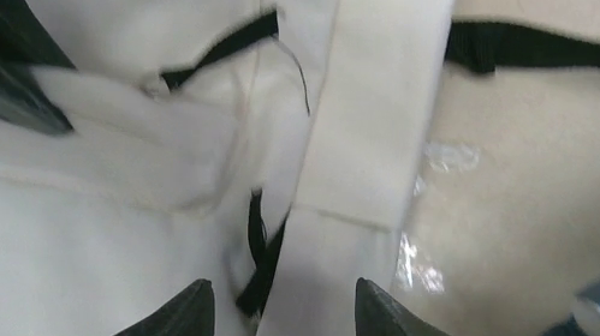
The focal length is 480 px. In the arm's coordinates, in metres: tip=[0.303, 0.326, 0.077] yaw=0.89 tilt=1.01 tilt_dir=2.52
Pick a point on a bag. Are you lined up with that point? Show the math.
Bag: pixel (375, 154)
Going straight down, the gripper lands at: (294, 291)
Error right in the image ≈ 0.033 m
Error up in the image ≈ 0.055 m
Image right, in the arm's axes = (cos(yaw), sin(yaw)) = (cos(0.89), sin(0.89)) = (0.629, 0.777)
Image up, in the arm's axes = (-sin(yaw), cos(yaw)) = (-0.777, 0.629)
Move = error right · image right + error up · image up = 0.033 · (0.629, 0.777) + 0.055 · (-0.777, 0.629) = (-0.022, 0.060) m
Target = tip + move = (0.303, 0.326) + (-0.022, 0.060) = (0.281, 0.386) m
Length of the move = √((-0.022)² + 0.060²) = 0.064 m
Lined up (within 0.02 m)? 0.064 ≥ 0.02, so no
